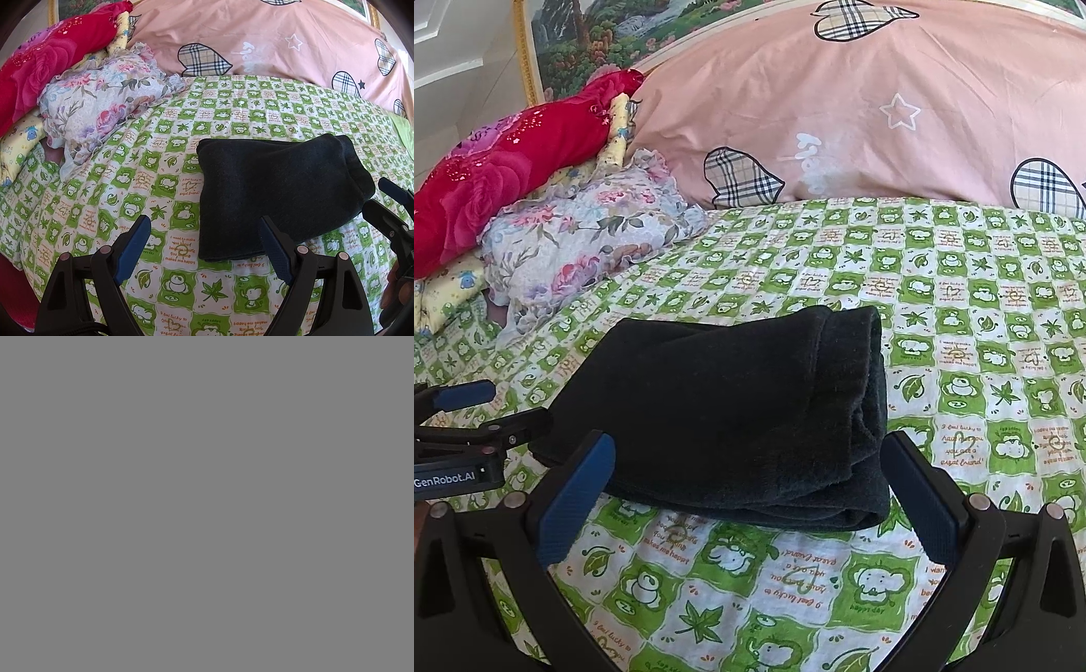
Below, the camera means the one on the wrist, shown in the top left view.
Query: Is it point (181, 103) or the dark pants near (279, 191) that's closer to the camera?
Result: the dark pants near (279, 191)
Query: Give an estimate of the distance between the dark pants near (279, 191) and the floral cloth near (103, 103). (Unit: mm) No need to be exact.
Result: 400 millimeters
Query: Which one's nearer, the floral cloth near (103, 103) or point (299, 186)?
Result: point (299, 186)
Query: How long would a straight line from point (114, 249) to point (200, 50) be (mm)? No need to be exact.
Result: 549 millimeters
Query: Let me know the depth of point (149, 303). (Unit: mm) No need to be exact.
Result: 121 millimeters
